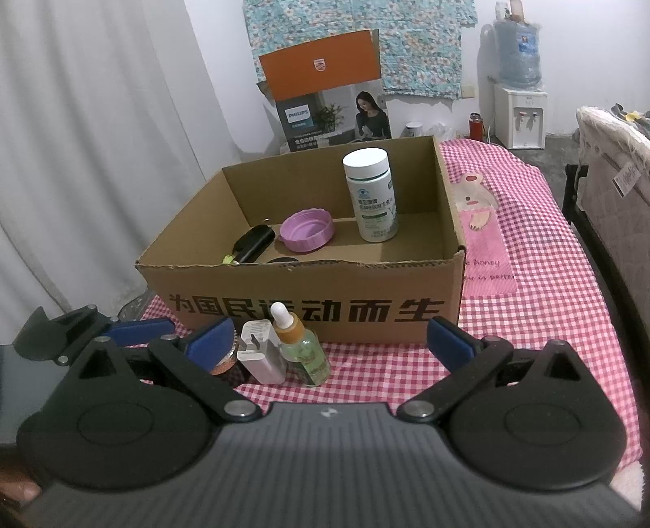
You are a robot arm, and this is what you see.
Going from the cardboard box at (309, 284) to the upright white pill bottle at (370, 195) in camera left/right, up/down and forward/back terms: 6.1 centimeters right, 8.7 centimeters up and 11.3 centimeters forward.
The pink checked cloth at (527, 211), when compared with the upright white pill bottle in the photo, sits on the right.
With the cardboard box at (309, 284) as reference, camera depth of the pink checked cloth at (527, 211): farther.
